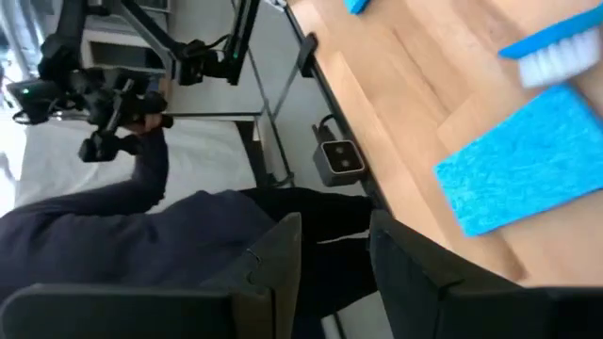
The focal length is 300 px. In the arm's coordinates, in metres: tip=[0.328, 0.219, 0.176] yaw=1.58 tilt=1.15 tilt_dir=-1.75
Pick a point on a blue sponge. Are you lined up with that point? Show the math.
Blue sponge: pixel (529, 168)
Spot straight below the gripper: (564, 183)
Gap right in the image ≈ -0.018 m
Gap up in the image ≈ 0.006 m
Image right, in the arm's axes = (cos(yaw), sin(yaw)) = (cos(1.58), sin(1.58)) = (-0.009, 1.000)
Image up, in the arm's axes = (-sin(yaw), cos(yaw)) = (-1.000, -0.009)
Move = gap right × image right + gap up × image up = -0.018 × (-0.009, 1.000) + 0.006 × (-1.000, -0.009) = (-0.006, -0.018) m
New position = tip + move = (0.328, 0.219) + (-0.006, -0.018) = (0.322, 0.201) m
Length of the move = √((-0.006)² + (-0.018)²) = 0.019 m
Lined up (within 0.02 m)? 0.019 < 0.02, so yes
